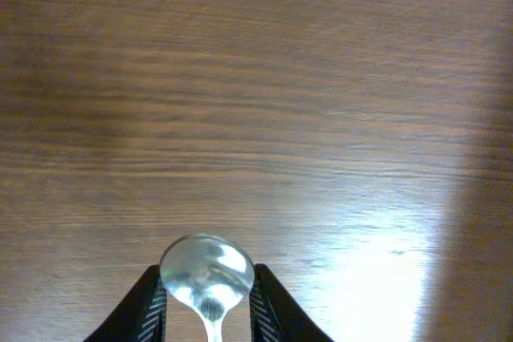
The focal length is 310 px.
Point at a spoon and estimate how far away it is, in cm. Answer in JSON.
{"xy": [206, 267], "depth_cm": 8.6}
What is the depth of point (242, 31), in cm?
12.4
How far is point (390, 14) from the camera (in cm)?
12.9
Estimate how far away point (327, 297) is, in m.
0.163
